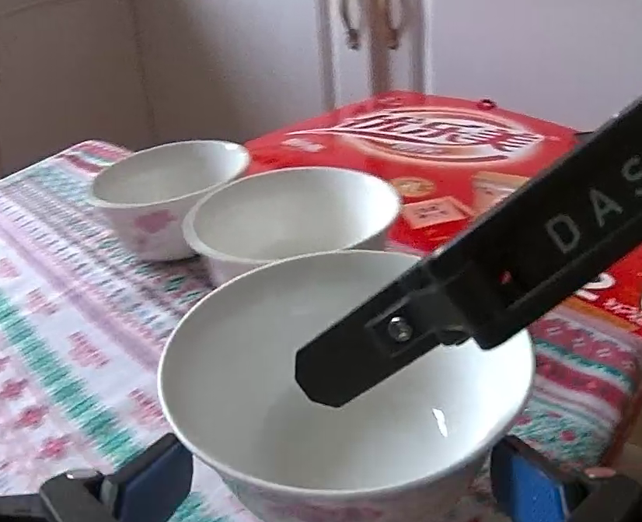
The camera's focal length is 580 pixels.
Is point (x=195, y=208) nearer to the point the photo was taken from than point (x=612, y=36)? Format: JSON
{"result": true}
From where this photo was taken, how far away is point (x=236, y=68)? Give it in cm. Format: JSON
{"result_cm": 101.9}
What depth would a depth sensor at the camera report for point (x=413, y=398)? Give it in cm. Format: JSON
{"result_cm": 17.8}
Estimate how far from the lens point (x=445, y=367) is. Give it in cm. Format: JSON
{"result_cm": 17.4}
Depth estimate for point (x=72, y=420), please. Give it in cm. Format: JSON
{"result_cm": 25.2}
